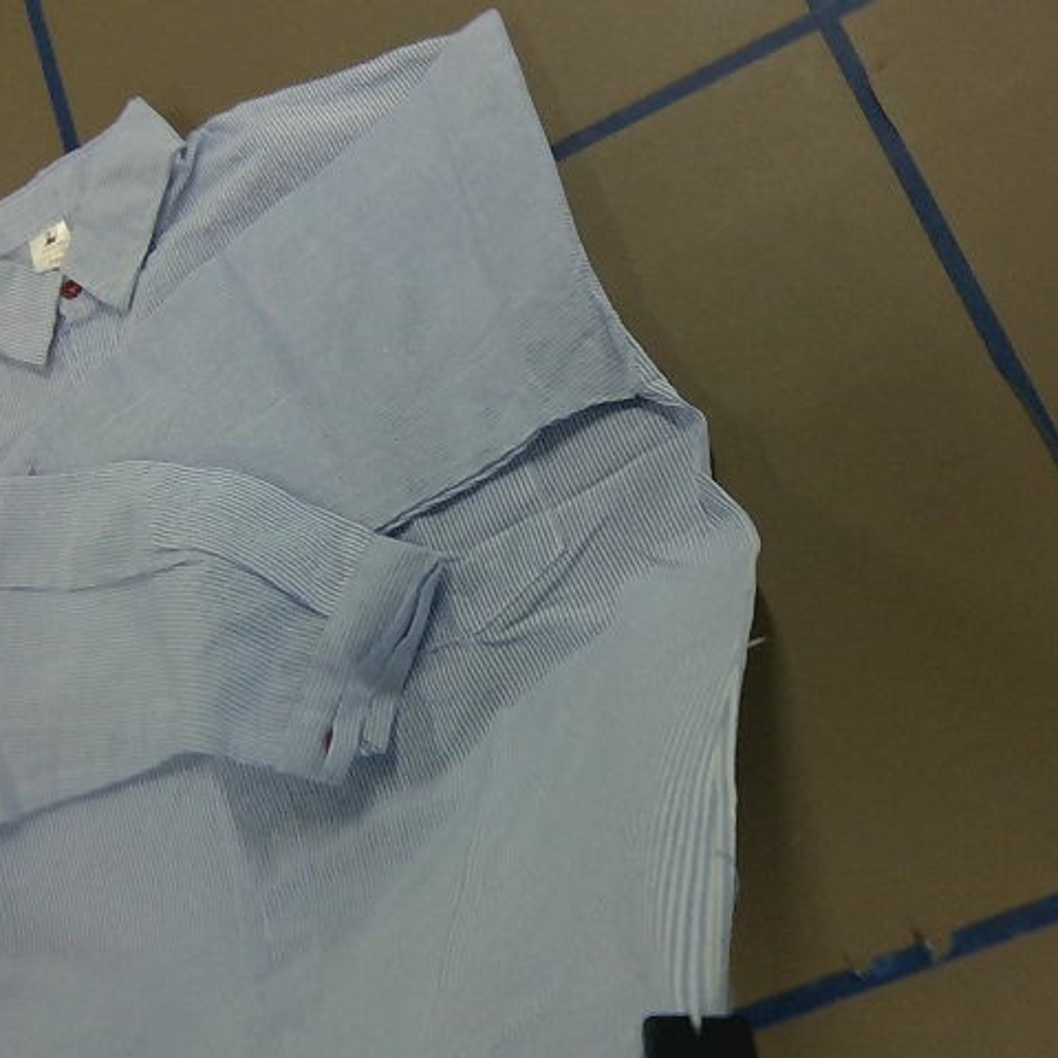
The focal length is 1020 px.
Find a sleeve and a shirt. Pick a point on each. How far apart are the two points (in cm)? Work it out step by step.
Sleeve: at (113, 618), depth ≈ 51.0 cm
Shirt: at (329, 552), depth ≈ 48.9 cm
Difference in the image plane ≈ 11.9 cm
Depth difference = 51.0 − 48.9 = 2.1 cm
Distance = √(difference in the image plane² + depth difference²) = √(11.9² + 2.1²) = 12.1 cm
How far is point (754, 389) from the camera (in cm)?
45.8
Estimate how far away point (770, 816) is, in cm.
42.3
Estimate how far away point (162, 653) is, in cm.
50.1
